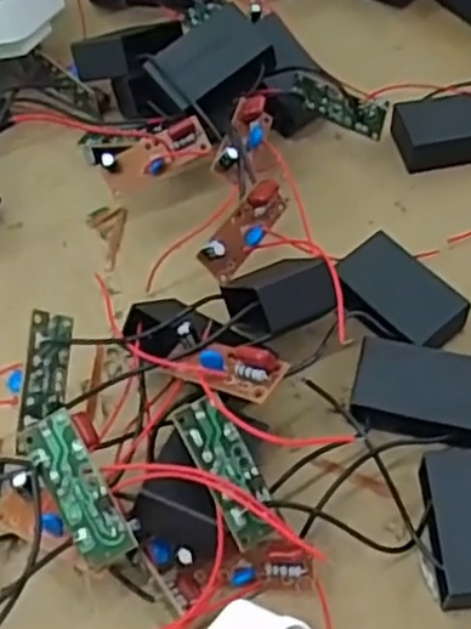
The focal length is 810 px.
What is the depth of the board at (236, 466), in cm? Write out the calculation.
Opposite edges: (192, 401), (265, 538)
True span: about 4.6 cm
Span in the image = sqrt((265 - 192)^2 + (538 - 401)^2) = 155 px
Distance from the camera = focal length * true span / span in the image = 810 * 4.6 / 155 = 24.0 cm
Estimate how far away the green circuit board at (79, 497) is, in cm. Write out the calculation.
Opposite edges: (40, 420), (115, 562)
True span: about 4.6 cm
Span in the image = sqrt((115 - 40)^2 + (562 - 420)^2) = 161 px
Distance from the camera = focal length * true span / span in the image = 810 * 4.6 / 161 = 23.1 cm
